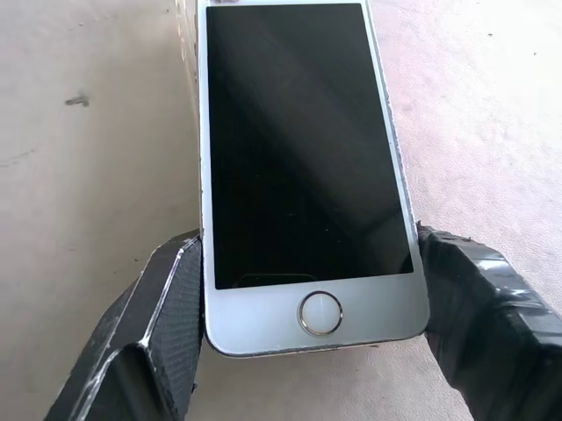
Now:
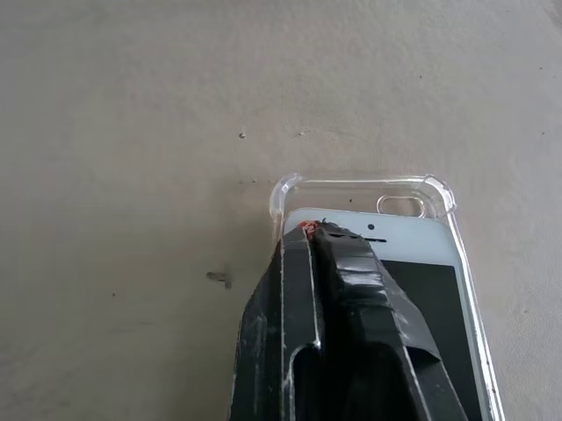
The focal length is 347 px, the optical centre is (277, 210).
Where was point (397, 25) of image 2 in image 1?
out of view
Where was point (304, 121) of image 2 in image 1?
out of view
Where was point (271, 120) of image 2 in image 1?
out of view
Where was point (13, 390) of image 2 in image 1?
out of view
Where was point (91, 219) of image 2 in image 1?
out of view
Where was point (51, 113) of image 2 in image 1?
out of view
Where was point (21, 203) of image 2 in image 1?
out of view
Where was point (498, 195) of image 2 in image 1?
out of view
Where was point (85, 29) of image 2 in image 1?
out of view
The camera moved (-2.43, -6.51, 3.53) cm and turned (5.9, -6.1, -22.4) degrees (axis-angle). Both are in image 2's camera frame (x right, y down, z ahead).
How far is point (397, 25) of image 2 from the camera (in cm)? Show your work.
In image 1: out of view, so can't triangulate
Depth: about 14.7 cm
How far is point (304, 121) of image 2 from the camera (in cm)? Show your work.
In image 1: out of view, so can't triangulate
Depth: about 12.5 cm
